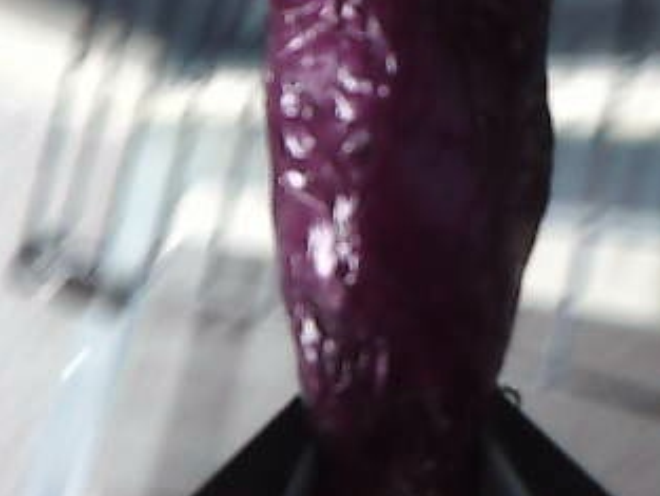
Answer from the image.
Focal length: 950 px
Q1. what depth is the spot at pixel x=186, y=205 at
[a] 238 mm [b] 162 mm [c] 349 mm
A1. c

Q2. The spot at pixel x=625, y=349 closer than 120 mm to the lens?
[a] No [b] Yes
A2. a

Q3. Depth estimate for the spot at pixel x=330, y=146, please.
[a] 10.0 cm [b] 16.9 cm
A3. a

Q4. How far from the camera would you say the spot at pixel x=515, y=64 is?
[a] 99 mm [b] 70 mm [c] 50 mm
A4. a

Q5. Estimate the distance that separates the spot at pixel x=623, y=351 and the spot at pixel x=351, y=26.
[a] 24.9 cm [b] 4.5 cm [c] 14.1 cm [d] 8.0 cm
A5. c

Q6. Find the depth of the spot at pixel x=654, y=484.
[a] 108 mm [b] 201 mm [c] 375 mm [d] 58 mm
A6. b

